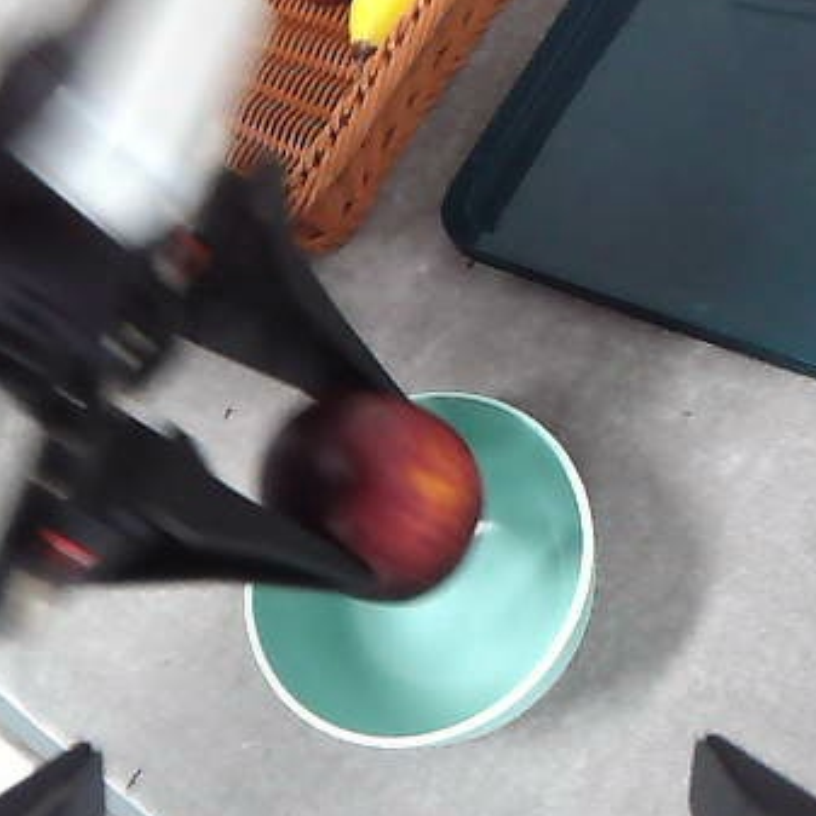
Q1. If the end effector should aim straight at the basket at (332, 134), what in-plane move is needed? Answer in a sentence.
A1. Translate 1.0 in to the left and 2.2 in up.

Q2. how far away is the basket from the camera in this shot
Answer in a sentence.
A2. I'd estimate 16.9 in.

